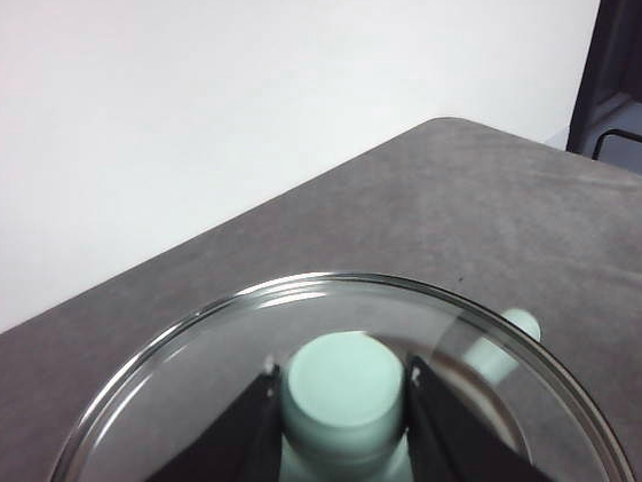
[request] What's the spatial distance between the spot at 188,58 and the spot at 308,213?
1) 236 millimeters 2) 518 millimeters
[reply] 1) 236 millimeters
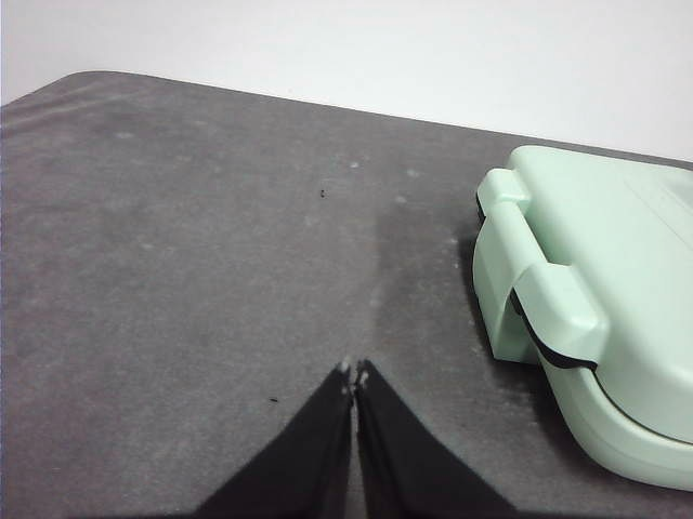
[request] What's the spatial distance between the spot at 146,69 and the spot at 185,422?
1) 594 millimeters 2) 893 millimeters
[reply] 1) 594 millimeters
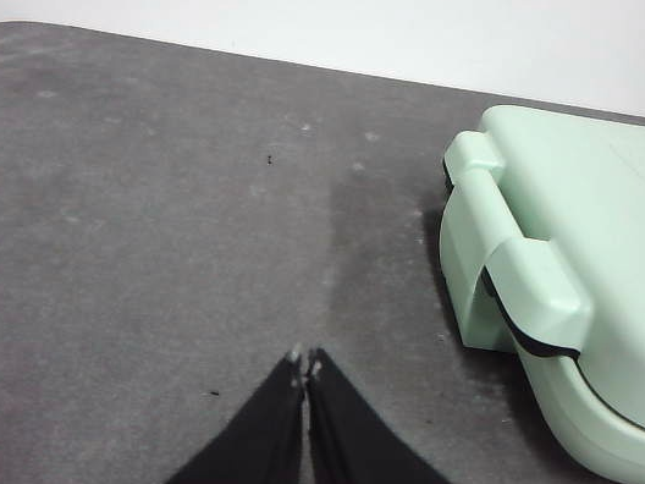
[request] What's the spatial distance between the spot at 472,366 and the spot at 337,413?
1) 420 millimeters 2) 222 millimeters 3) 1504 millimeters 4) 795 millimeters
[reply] 2) 222 millimeters
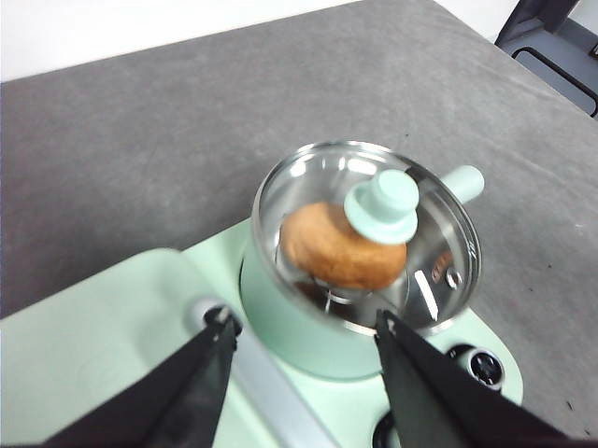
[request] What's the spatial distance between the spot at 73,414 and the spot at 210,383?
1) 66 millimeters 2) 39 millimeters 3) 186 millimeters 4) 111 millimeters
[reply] 3) 186 millimeters
